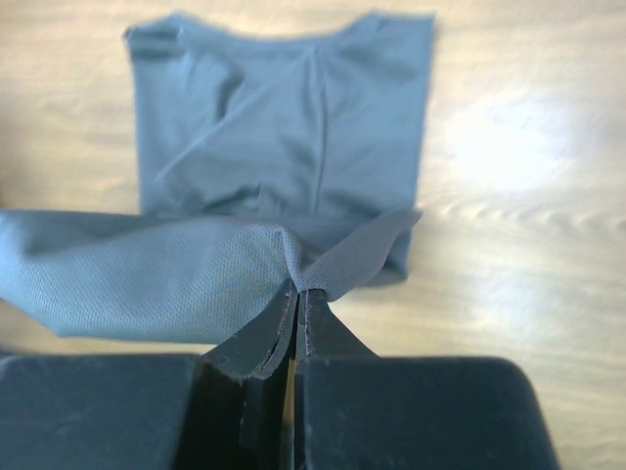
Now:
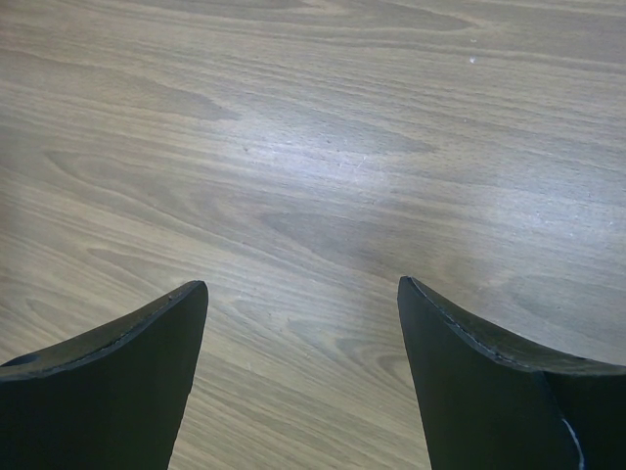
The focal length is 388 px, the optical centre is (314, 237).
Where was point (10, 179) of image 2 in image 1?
[8, 146]
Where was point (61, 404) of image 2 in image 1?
on the gripper
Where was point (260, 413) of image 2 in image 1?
hidden
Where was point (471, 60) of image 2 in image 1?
out of view
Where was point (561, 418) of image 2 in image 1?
on the gripper
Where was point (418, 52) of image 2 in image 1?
out of view
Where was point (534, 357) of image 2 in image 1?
on the gripper
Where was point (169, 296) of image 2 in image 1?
on the gripper
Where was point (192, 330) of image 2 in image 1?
on the gripper
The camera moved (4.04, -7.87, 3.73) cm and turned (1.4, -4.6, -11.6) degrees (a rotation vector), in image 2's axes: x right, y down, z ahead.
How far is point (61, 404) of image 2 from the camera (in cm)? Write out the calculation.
Match in image 1: it moves with the camera, so can't triangulate
Estimated depth ≈ 6.5 cm
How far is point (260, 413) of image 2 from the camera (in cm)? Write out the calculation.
Match in image 1: hidden, so can't triangulate
Estimated depth ≈ 27.7 cm
